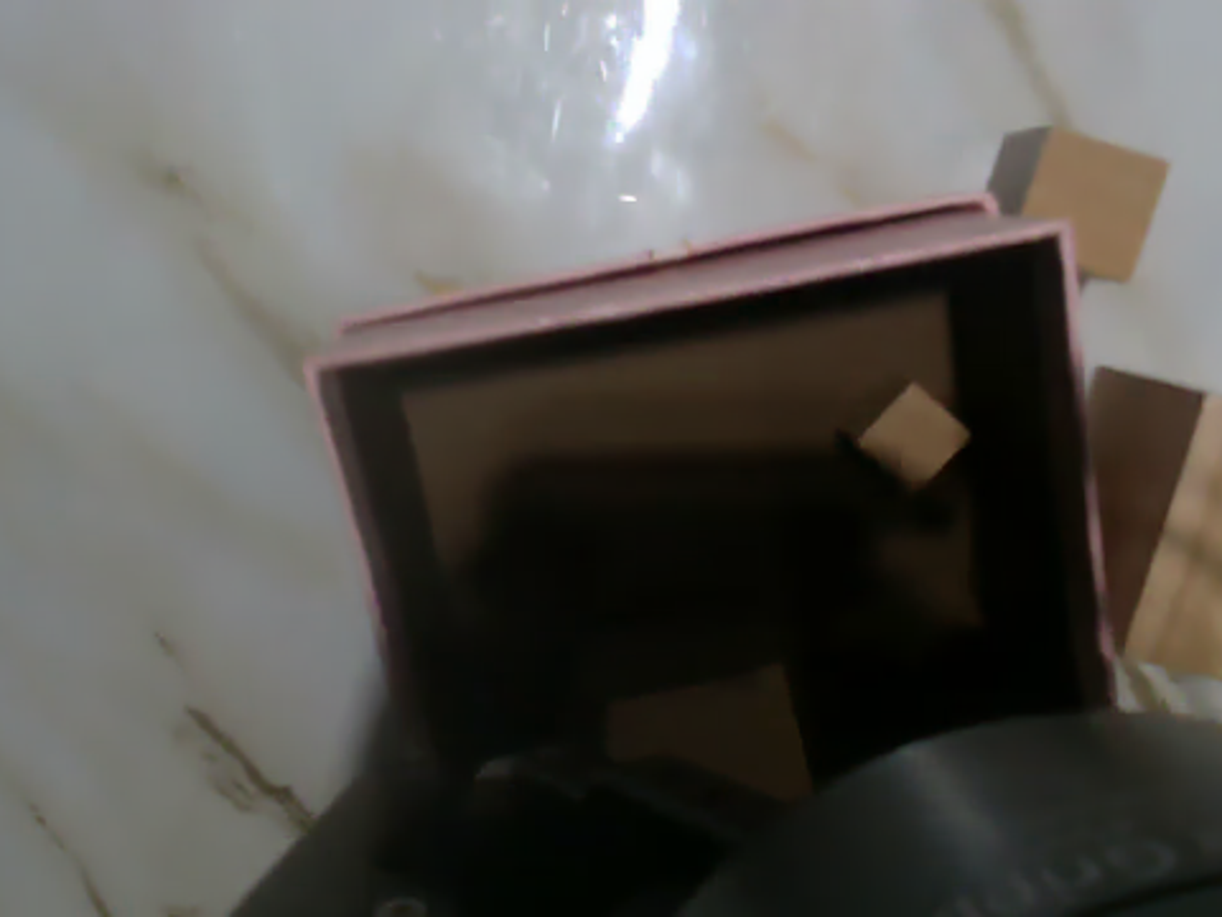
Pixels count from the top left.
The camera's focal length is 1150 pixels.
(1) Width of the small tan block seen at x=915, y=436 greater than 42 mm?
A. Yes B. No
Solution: B
